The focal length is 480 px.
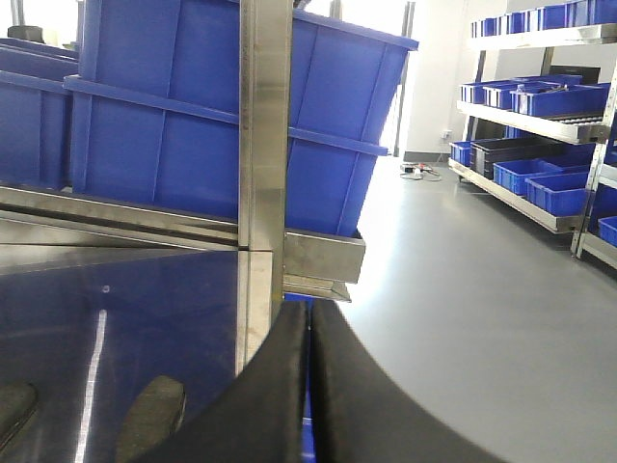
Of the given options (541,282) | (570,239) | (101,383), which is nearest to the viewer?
(101,383)

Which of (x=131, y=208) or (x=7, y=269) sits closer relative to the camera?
(x=7, y=269)

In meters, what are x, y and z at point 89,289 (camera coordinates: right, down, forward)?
(-0.245, 0.080, 0.529)

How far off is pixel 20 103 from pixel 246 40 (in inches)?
14.77

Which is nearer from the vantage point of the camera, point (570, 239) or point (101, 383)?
point (101, 383)

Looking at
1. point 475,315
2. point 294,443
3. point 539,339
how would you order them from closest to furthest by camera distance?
1. point 294,443
2. point 539,339
3. point 475,315

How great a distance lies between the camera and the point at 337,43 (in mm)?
676

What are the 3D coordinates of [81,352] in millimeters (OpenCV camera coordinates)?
(-202, 119, 423)

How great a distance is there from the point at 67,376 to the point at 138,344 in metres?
0.064

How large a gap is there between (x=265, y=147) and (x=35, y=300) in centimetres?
31.4

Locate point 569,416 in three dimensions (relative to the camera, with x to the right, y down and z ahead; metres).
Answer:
(0.805, 0.626, 1.522)

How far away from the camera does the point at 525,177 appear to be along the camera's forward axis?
3.209m

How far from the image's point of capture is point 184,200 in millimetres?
736

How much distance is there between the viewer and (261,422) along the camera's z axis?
6.8 cm

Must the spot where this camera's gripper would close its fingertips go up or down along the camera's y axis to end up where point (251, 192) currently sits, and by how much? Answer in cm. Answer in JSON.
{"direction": "up", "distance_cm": 6.3}

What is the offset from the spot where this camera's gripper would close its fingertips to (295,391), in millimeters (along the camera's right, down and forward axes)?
(-3, -1, -41)

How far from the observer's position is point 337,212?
0.759 metres

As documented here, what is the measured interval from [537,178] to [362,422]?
338.4 centimetres

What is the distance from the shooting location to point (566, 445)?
140.3 centimetres

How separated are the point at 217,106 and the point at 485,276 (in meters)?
2.141

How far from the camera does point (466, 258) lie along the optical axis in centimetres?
272.2

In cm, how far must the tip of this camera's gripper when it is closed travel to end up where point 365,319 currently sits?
196.7

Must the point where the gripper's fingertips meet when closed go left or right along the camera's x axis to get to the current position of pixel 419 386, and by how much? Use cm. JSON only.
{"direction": "right", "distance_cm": 36.3}

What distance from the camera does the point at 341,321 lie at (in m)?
0.105

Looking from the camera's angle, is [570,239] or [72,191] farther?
[570,239]

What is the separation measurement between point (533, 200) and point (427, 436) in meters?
3.402

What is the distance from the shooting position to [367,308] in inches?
83.48
